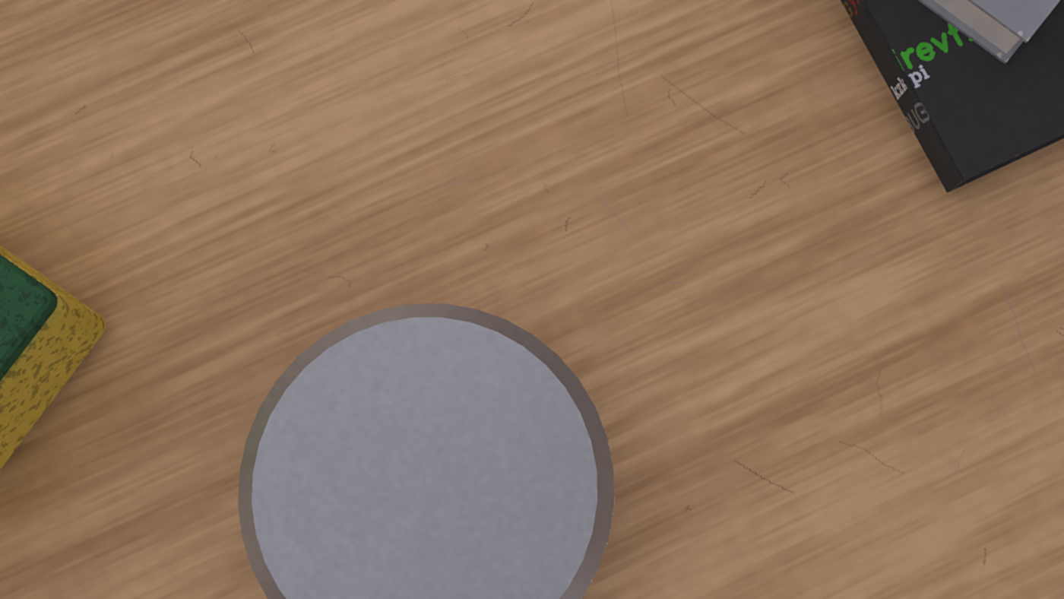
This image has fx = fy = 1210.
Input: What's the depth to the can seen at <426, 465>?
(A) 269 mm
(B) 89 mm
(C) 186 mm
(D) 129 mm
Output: A
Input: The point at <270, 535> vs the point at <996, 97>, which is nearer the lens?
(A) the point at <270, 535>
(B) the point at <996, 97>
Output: A
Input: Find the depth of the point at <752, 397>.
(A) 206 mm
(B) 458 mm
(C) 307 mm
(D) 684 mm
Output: C
